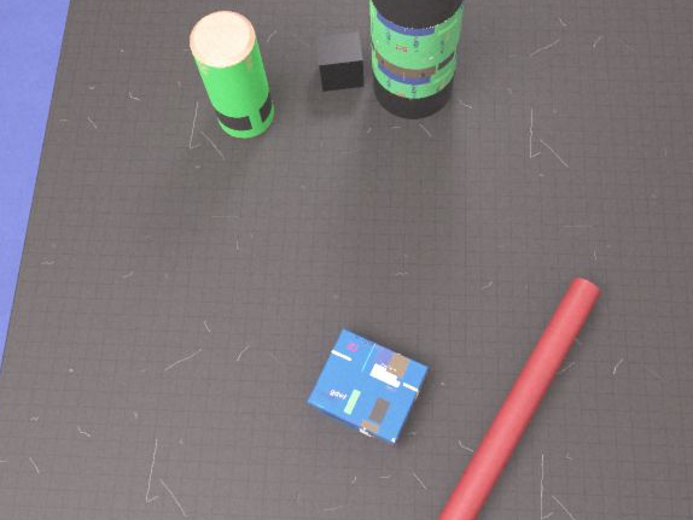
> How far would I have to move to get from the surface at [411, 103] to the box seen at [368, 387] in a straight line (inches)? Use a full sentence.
A straight line from the surface at [411, 103] to the box seen at [368, 387] would be 10.2 in long.
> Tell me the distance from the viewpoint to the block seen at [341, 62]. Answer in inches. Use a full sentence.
Relative to the camera, the block seen at [341, 62] sits at a depth of 31.6 in.
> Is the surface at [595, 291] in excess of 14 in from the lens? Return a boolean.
true
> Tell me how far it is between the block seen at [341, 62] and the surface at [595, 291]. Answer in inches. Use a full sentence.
The direct distance between the block seen at [341, 62] and the surface at [595, 291] works out to 11.8 in.
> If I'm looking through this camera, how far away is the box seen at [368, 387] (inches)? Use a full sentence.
The box seen at [368, 387] lies at roughly 28.6 in from the camera.
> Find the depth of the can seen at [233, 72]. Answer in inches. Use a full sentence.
The estimated depth of the can seen at [233, 72] from the camera is 28.5 in.
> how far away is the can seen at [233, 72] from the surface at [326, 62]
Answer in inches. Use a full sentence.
The vector from the surface at [326, 62] to the can seen at [233, 72] has a length of 4.4 in.
